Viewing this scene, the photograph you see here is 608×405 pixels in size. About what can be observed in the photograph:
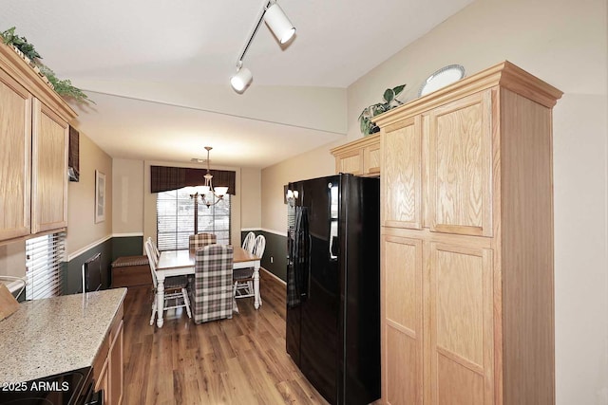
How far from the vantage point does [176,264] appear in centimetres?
347

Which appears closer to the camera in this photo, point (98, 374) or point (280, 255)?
point (98, 374)

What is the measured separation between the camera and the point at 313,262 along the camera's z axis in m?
2.23

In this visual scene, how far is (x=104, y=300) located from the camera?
181cm

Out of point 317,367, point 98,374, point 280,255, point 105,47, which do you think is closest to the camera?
point 98,374

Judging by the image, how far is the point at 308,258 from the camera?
2.29 m

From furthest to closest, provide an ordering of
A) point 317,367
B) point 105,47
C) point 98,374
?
point 317,367, point 105,47, point 98,374

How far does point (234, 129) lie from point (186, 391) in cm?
261

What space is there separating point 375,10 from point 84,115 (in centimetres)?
284

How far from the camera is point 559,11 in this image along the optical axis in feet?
4.88

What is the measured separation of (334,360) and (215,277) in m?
1.99

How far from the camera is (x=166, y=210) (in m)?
5.73

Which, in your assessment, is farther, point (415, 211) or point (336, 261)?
point (336, 261)

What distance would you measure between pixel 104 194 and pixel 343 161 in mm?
4230

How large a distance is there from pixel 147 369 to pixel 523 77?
11.5ft

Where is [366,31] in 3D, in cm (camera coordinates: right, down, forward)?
(49, -134, 208)

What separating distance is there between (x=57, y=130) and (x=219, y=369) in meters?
2.29

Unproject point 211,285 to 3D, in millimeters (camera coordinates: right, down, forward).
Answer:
(-1178, 1064, 3393)

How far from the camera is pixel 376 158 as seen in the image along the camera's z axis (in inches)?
88.9

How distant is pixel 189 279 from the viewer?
3807 mm

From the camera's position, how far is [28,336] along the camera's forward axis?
4.39 ft

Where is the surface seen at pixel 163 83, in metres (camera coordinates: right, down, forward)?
(-1.25, -1.06, 2.38)
